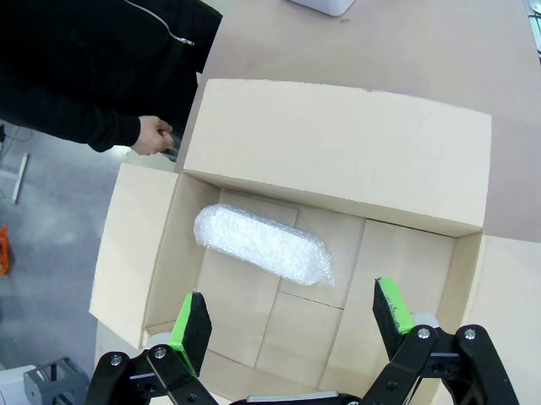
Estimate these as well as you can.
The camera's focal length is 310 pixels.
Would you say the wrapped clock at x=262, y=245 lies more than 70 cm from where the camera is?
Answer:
No
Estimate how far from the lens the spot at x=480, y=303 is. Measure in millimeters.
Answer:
242 mm, roughly.
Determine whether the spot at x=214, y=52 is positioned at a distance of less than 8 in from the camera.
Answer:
No
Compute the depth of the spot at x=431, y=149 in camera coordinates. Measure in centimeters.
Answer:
Somewhere near 27.3 cm.
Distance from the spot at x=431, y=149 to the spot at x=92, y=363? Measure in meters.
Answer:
~2.177 m
